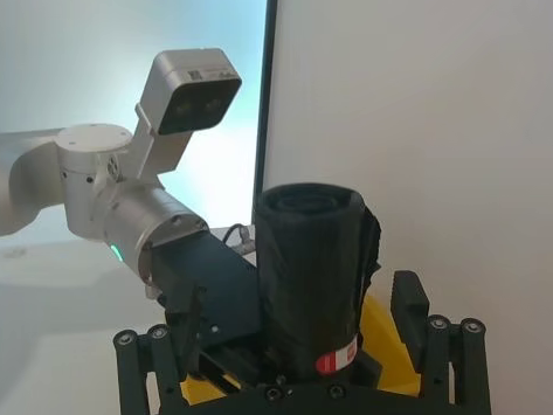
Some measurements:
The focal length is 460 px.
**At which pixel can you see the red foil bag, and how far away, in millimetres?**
I'd need a view that shows the red foil bag, and this one doesn't.

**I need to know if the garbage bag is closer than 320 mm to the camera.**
yep

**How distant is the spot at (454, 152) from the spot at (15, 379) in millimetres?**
509 mm

